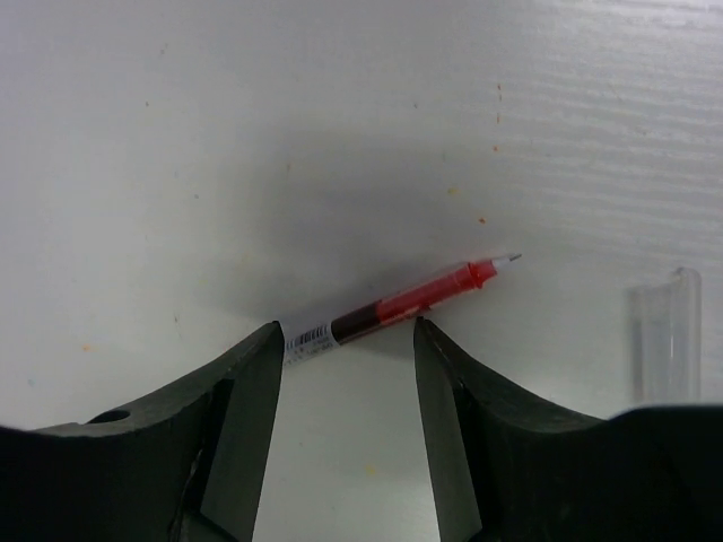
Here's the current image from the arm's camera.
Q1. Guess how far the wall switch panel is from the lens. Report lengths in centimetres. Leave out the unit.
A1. not in the image

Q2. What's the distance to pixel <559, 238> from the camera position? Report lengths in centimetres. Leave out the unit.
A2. 13.2

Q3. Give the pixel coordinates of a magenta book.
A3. no magenta book in this image

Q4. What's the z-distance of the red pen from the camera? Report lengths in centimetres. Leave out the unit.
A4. 14.8

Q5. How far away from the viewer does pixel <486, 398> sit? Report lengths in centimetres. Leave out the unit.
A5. 8.3

